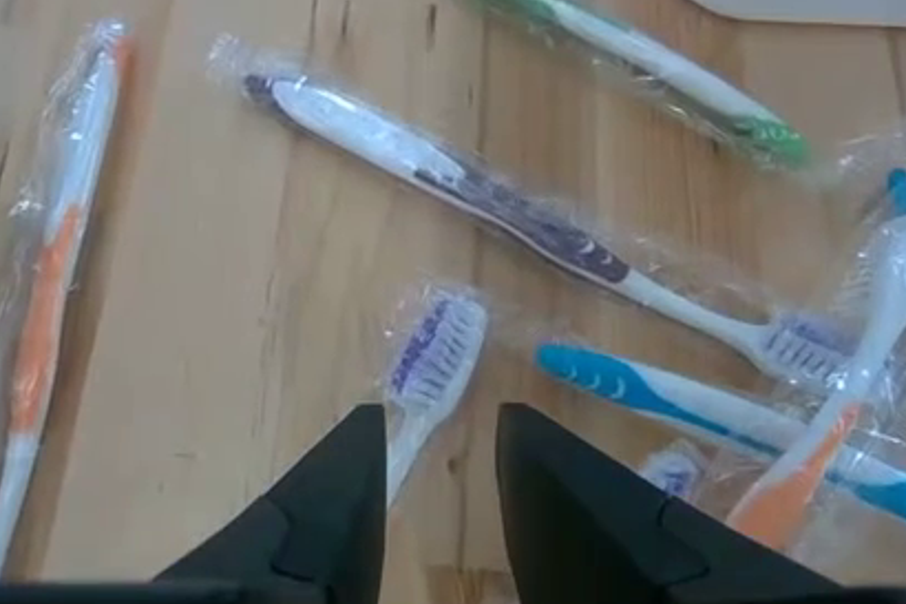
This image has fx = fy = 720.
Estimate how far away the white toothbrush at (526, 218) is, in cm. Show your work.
Actual size ~ 17.7 cm
Edges: (244, 84), (839, 368)
Apparent size = sqrt((839 - 244)**2 + (368 - 84)**2) = 659 px
Depth = focal length * actual size / apparent size = 720 * 17.7 / 659 = 19.3 cm
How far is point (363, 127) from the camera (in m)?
0.202
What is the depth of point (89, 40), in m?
0.219
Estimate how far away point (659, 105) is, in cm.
20.6
